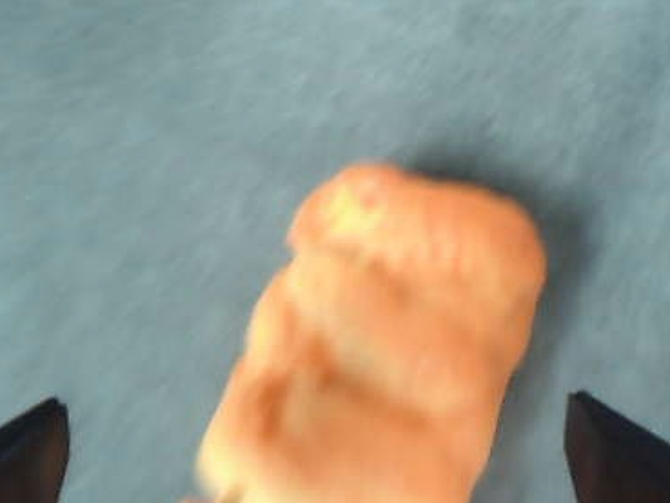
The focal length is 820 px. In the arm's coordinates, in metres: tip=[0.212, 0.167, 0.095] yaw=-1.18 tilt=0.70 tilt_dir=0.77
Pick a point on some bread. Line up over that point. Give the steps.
Bread: at (354, 402)
Going straight down, the gripper lands at: (377, 430)
Gap right in the picture ≈ -0.004 m
Gap up in the picture ≈ 0.005 m
Picture right, in the arm's axes = (cos(yaw), sin(yaw)) = (cos(-1.18), sin(-1.18)) = (0.381, -0.925)
Picture up, in the arm's axes = (-sin(yaw), cos(yaw)) = (0.925, 0.381)
Move = gap right · picture right + gap up · picture up = -0.004 · (0.381, -0.925) + 0.005 · (0.925, 0.381) = (0.003, 0.006) m
Target = tip + move = (0.212, 0.167) + (0.003, 0.006) = (0.215, 0.173) m
Distance to move = √(0.003² + 0.006²) = 0.007 m
Lined up before moving (within 0.02 m)? 0.007 < 0.02, so yes
